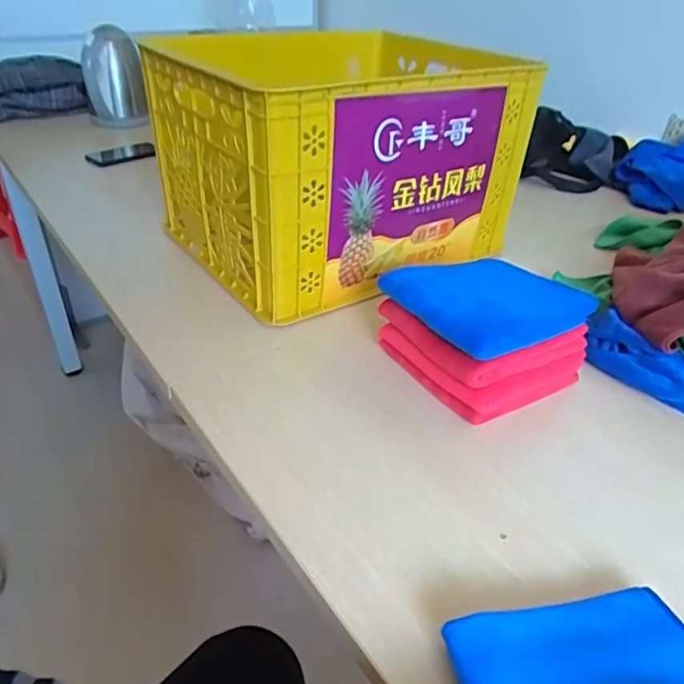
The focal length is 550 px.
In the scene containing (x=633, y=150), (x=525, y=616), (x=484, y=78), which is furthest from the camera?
(x=633, y=150)

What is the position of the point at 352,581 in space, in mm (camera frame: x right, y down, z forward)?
(8, 191, 442)

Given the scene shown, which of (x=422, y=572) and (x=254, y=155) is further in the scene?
(x=254, y=155)

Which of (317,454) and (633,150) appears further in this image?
(633,150)

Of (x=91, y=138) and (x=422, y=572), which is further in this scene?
(x=91, y=138)

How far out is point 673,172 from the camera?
1303 mm

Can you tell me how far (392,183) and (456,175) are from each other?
5.07 inches

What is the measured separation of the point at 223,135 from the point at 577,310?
1.569 feet

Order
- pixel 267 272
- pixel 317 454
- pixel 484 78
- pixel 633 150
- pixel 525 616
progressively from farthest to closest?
pixel 633 150 > pixel 484 78 > pixel 267 272 > pixel 317 454 > pixel 525 616

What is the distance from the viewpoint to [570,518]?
0.480 m

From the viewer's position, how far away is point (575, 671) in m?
0.352

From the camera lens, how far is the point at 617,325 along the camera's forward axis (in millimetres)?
688

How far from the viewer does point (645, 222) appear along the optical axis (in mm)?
1055

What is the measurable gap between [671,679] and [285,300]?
537 mm

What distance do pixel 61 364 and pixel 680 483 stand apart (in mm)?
2016

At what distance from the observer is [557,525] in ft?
1.563

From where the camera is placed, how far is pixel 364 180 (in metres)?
0.690

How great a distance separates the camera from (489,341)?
0.544 m

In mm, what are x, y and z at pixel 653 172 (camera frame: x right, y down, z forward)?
(735, -400, 1309)

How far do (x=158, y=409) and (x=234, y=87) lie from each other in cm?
104.8

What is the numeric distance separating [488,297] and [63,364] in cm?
185.2

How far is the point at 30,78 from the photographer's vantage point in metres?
1.630

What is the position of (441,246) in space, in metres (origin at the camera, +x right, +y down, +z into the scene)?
(0.155, -0.149, 0.861)
